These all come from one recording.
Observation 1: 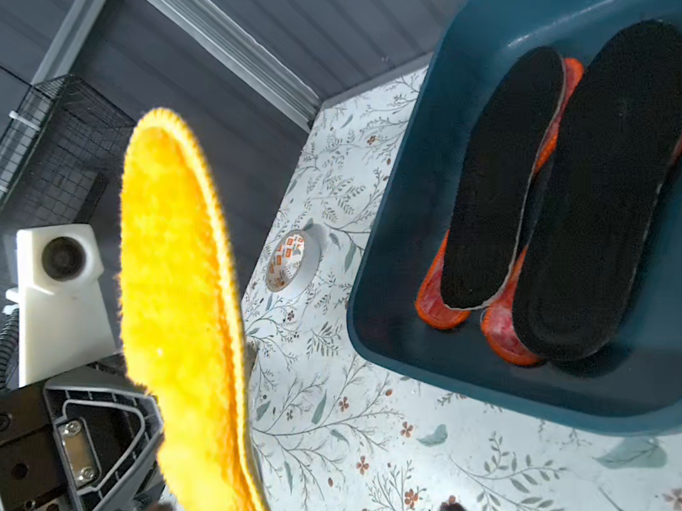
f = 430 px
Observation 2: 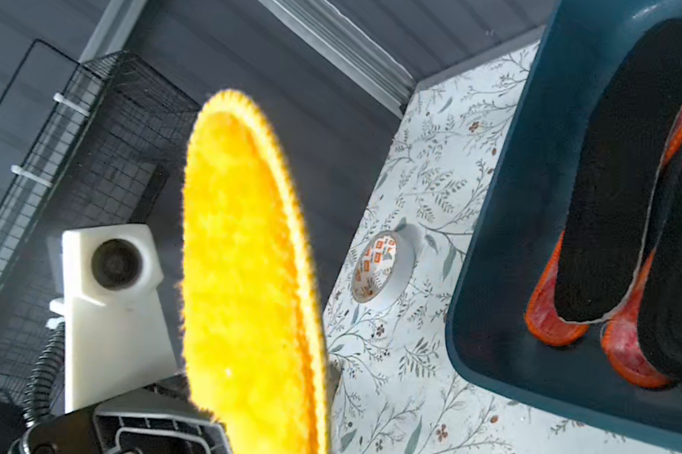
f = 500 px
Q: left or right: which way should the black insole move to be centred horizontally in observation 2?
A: left
